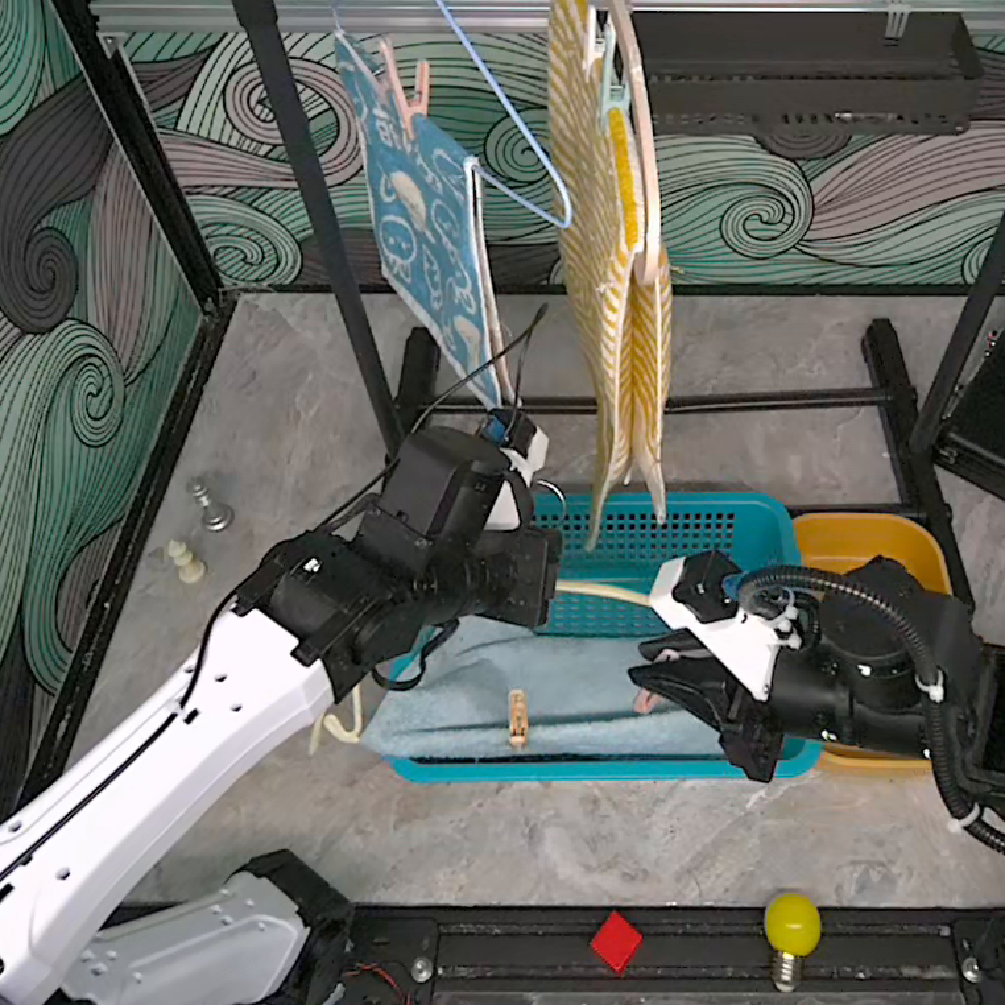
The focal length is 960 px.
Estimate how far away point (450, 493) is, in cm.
56.5
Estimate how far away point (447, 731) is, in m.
0.767
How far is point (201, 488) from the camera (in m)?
0.965
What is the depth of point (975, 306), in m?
0.864
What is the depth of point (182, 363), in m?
1.219
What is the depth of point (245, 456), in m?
1.082
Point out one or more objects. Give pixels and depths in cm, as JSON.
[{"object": "yellow striped towel", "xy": [624, 317], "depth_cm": 63.2}, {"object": "black clothes rack", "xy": [931, 410], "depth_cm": 97.6}, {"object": "silver chess pawn", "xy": [218, 517], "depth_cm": 100.4}]
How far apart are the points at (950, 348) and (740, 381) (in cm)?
29.2
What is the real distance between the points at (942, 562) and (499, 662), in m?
0.429
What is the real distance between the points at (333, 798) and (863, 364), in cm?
74.1
